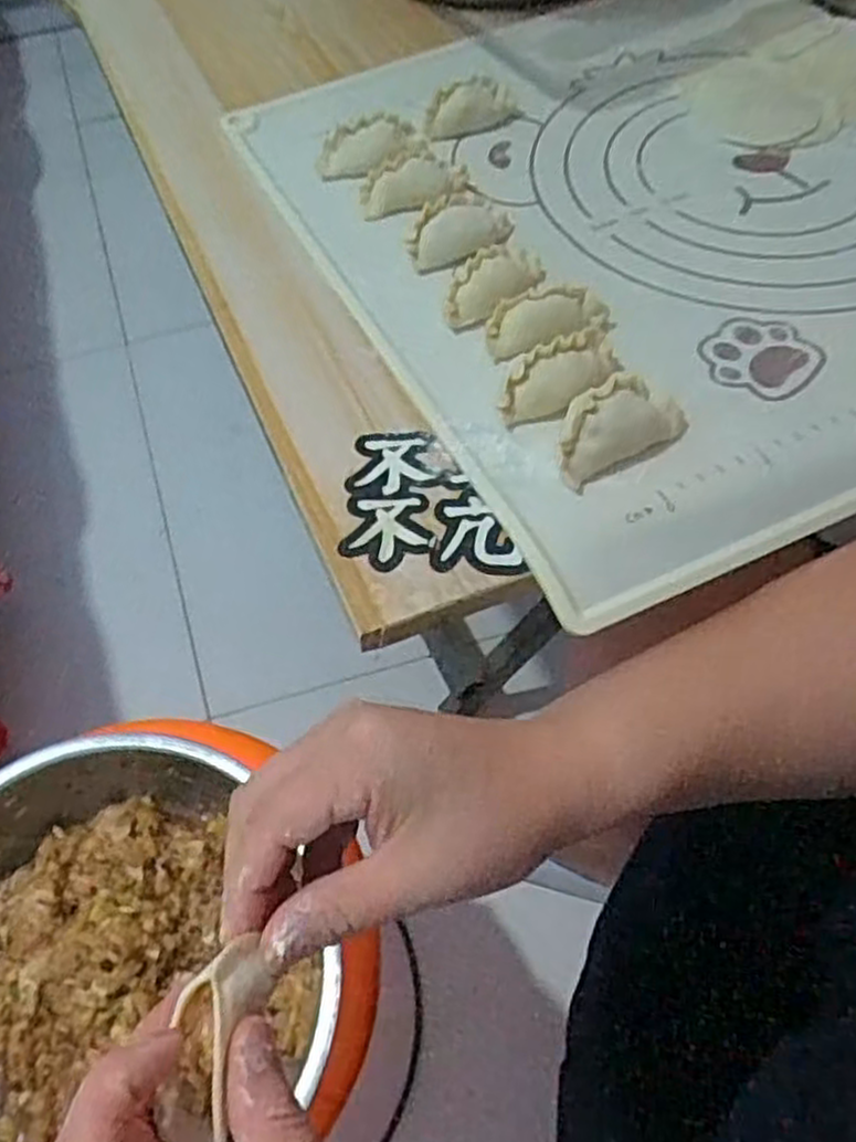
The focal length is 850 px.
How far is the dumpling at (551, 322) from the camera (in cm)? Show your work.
Edge pixels: (486, 346), (601, 302)
True span ≈ 5.7 cm
Span in pixels = √((601 - 486)² + (346 - 302)²) = 123 px
Distance = focal length × true span / span in pixels = 850 × 5.7 / 123 = 39.4 cm
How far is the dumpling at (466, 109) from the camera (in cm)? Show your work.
Edge pixels: (423, 128), (514, 99)
True span ≈ 5.5 cm
Span in pixels = √((514 - 423)² + (128 - 99)²) = 96 px
Distance = focal length × true span / span in pixels = 850 × 5.5 / 96 = 48.7 cm
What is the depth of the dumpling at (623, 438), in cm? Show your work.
Edge pixels: (559, 467), (680, 407)
True span ≈ 5.5 cm
Span in pixels = √((680 - 559)² + (467 - 407)²) = 135 px
Distance = focal length × true span / span in pixels = 850 × 5.5 / 135 = 34.6 cm
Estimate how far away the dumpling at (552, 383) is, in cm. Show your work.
Edge pixels: (500, 406), (614, 353)
True span ≈ 5.5 cm
Span in pixels = √((614 - 500)² + (406 - 353)²) = 126 px
Distance = focal length × true span / span in pixels = 850 × 5.5 / 126 = 37.1 cm
